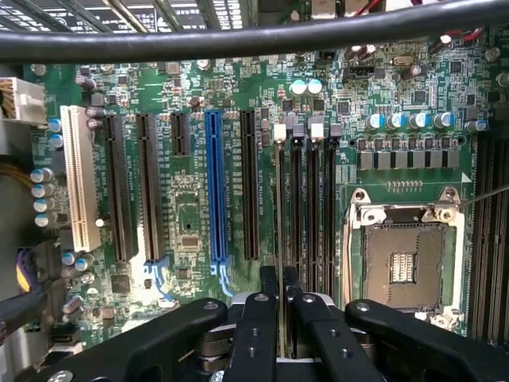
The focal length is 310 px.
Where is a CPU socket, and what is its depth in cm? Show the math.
Position in the image: (405, 262)
Edge pixels: (342, 251), (463, 255)
Span in the image = √((463 − 342)² + (255 − 251)²) = 121 px
Physical span ≈ 7.8 cm
Distance from the camera = focal length × physical span / span in the image = 310 × 7.8 / 121 = 20.0 cm
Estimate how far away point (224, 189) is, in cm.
19.6
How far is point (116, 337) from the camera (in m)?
0.086
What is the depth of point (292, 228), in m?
0.195
